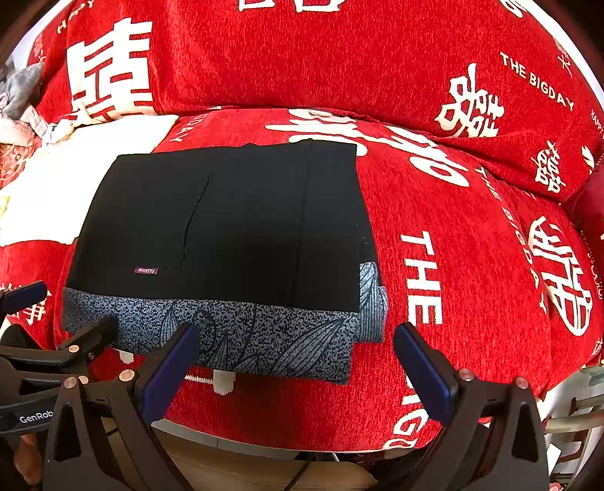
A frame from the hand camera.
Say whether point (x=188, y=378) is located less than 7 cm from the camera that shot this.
No

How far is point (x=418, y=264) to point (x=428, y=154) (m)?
The distance is about 0.266 m.

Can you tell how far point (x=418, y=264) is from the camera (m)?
Looks like 0.217 m.

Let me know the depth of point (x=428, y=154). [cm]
It's 36.6 cm away.

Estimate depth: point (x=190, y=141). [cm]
About 32.6 cm from the camera.

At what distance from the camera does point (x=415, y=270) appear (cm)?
21.3 cm.

